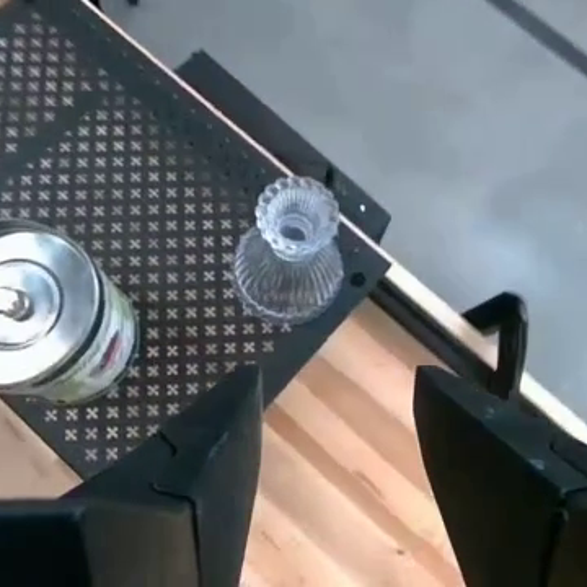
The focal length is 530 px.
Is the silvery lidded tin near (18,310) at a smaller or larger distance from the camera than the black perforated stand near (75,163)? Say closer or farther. closer
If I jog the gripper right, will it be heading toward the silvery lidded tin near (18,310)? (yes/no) no
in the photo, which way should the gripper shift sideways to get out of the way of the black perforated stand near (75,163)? right
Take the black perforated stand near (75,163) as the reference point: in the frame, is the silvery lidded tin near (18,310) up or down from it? down
